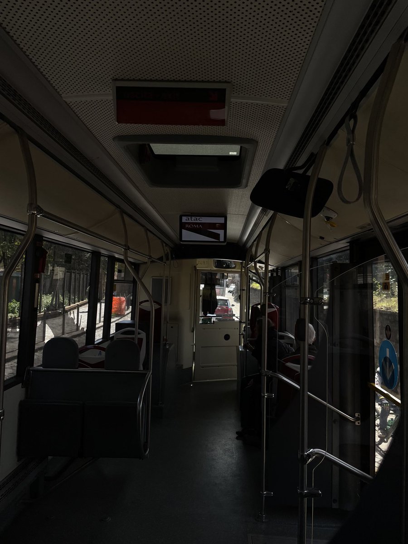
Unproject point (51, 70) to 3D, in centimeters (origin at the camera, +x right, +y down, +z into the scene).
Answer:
(-55, -73, 136)

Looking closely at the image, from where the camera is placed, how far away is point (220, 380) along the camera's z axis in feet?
25.4

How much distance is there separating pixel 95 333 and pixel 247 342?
250 centimetres

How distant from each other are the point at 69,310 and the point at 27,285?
1.39 meters

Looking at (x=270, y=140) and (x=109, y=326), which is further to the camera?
(x=109, y=326)

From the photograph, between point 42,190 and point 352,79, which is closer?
point 352,79

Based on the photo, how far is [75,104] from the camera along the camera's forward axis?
5.30ft

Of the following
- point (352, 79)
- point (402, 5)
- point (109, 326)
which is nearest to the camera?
point (402, 5)

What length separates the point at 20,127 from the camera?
1.73 m

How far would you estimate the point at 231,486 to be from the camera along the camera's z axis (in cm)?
357

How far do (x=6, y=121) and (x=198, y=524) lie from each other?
3088 mm

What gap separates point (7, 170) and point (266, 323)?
2.05 metres

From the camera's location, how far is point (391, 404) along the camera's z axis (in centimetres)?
129

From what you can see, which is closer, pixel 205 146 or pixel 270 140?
pixel 270 140

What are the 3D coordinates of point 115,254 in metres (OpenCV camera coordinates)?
(-1.49, -0.30, 6.32)

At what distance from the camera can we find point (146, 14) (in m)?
1.08

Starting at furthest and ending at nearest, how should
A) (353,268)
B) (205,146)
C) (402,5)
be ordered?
(205,146)
(353,268)
(402,5)

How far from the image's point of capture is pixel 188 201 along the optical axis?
367 cm

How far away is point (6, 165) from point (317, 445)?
2.46 metres

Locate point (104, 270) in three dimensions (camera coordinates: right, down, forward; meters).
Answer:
(-1.67, -0.03, 6.29)

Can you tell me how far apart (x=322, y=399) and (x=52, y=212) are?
2.52 meters

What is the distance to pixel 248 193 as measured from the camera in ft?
10.7

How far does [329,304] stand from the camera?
2064 millimetres
